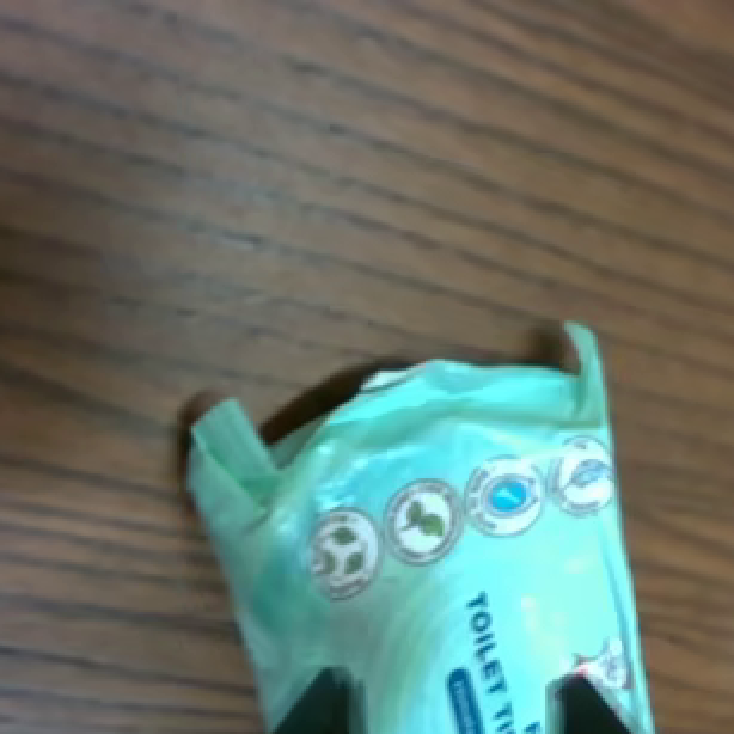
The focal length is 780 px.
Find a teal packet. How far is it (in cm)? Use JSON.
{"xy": [417, 527], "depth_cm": 11.5}
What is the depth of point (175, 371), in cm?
12.7
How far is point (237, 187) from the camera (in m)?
0.13
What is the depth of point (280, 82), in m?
0.13
